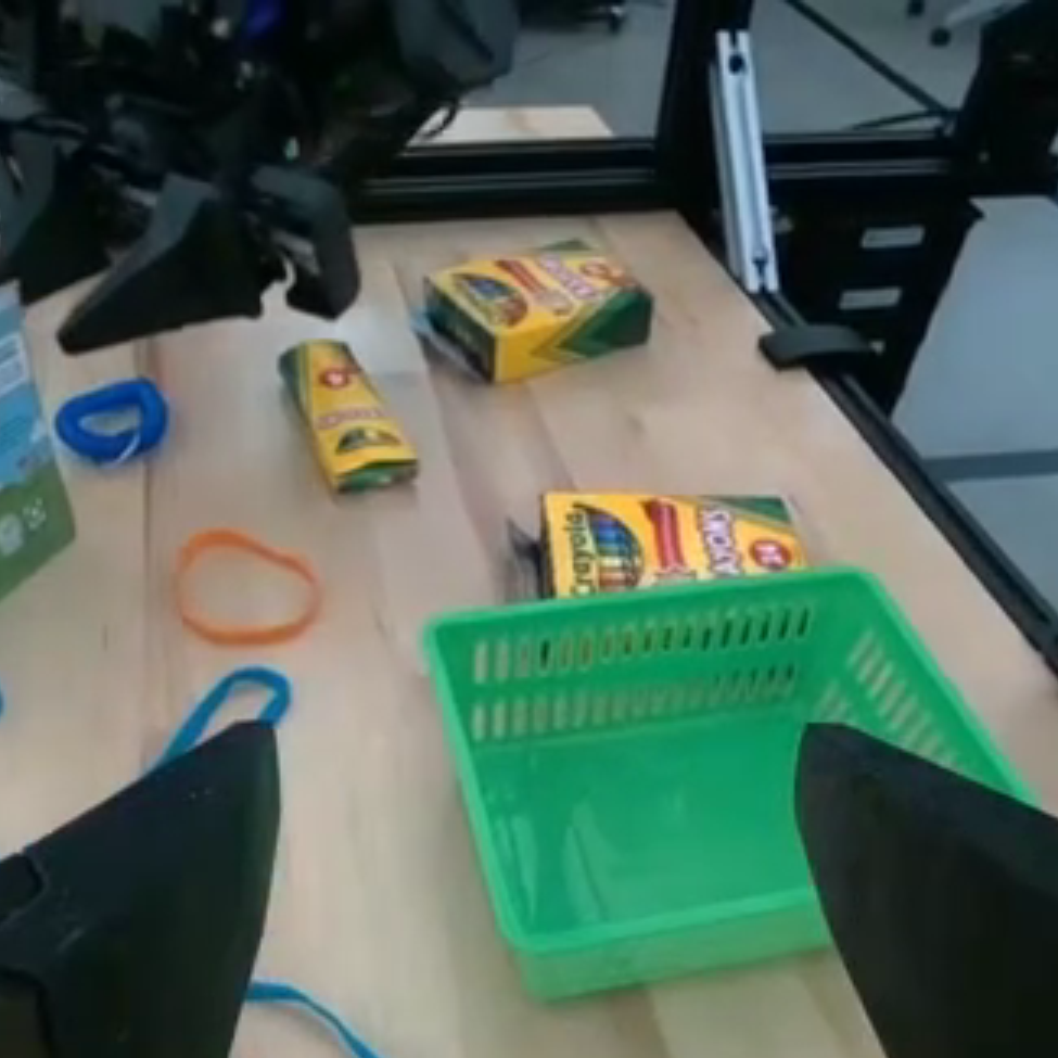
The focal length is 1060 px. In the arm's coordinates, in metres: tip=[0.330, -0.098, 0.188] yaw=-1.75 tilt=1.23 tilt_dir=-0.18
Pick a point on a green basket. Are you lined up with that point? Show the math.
Green basket: pixel (633, 701)
Spot straight below the gripper: below the picture
Gap right in the picture ≈ 0.051 m
Gap up in the picture ≈ 0.181 m
Picture right, in the arm's axes = (cos(yaw), sin(yaw)) = (cos(-1.75), sin(-1.75)) = (-0.178, -0.984)
Picture up, in the arm's axes = (-sin(yaw), cos(yaw)) = (0.984, -0.178)
Move = gap right × picture right + gap up × picture up = 0.051 × (-0.178, -0.984) + 0.181 × (0.984, -0.178) = (0.169, -0.082) m
New position = tip + move = (0.330, -0.098) + (0.169, -0.082) = (0.499, -0.180) m
Length of the move = √(0.169² + (-0.082)²) = 0.188 m
Lined up (within 0.02 m)? 0.188 ≥ 0.02, so no
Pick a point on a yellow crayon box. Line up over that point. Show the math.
Yellow crayon box: pixel (532, 310)
Spot straight below the gripper: below the picture
Gap right in the picture ≈ 0.029 m
Gap up in the picture ≈ 0.425 m
Picture right, in the arm's axes = (cos(yaw), sin(yaw)) = (cos(-1.75), sin(-1.75)) = (-0.178, -0.984)
Picture up, in the arm's axes = (-sin(yaw), cos(yaw)) = (0.984, -0.178)
Move = gap right × picture right + gap up × picture up = 0.029 × (-0.178, -0.984) + 0.425 × (0.984, -0.178) = (0.413, -0.104) m
New position = tip + move = (0.330, -0.098) + (0.413, -0.104) = (0.743, -0.202) m
Length of the move = √(0.413² + (-0.104)²) = 0.426 m
Lined up before the move (within 0.02 m)? 0.426 ≥ 0.02, so no
